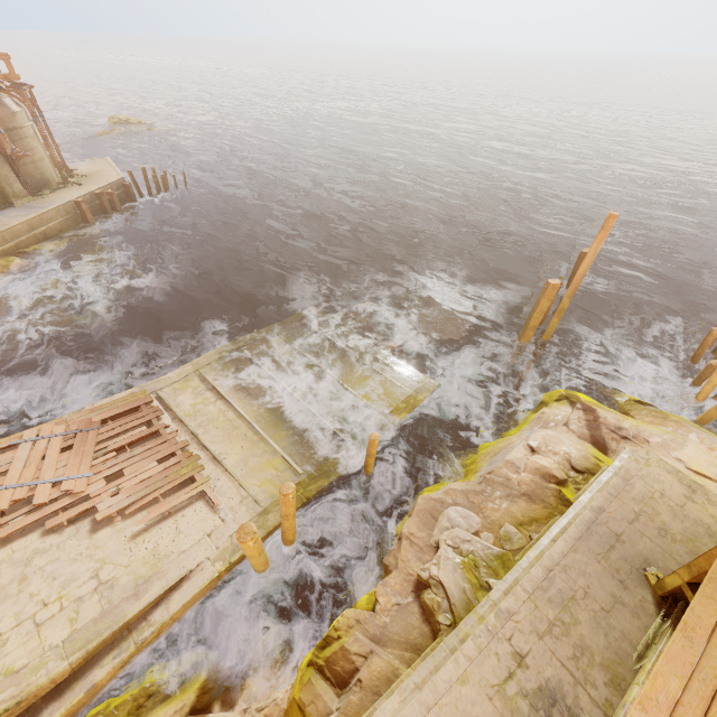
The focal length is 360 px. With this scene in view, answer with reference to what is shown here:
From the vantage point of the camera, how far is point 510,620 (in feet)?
17.0

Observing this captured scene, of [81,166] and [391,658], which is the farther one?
[81,166]

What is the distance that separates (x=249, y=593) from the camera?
845cm

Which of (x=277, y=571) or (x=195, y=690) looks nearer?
(x=195, y=690)

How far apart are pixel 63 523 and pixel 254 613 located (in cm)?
481

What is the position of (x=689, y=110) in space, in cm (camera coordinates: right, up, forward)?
(7220, 5412, 7819)

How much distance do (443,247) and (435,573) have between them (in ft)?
67.1

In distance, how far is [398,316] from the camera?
16562 millimetres

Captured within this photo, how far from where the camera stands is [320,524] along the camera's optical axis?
979 centimetres

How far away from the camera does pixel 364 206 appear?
93.5 ft

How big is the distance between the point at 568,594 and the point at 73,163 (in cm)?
3735

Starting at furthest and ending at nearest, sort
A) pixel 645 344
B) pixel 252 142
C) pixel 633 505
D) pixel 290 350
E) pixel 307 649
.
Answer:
pixel 252 142 > pixel 645 344 > pixel 290 350 > pixel 307 649 > pixel 633 505

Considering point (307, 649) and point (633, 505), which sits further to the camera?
point (307, 649)

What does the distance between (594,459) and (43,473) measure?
44.8 ft

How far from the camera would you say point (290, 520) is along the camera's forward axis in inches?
313

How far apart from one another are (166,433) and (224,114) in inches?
2585

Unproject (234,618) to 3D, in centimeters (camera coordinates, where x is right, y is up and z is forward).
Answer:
(-278, -586, 806)

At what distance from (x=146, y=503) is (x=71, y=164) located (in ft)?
98.8

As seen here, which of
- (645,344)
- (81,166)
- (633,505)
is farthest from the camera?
(81,166)

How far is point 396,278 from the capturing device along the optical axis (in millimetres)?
20125

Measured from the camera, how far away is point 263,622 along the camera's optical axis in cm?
808

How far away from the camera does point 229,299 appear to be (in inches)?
712

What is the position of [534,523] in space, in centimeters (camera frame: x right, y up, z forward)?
(377, -353, 767)
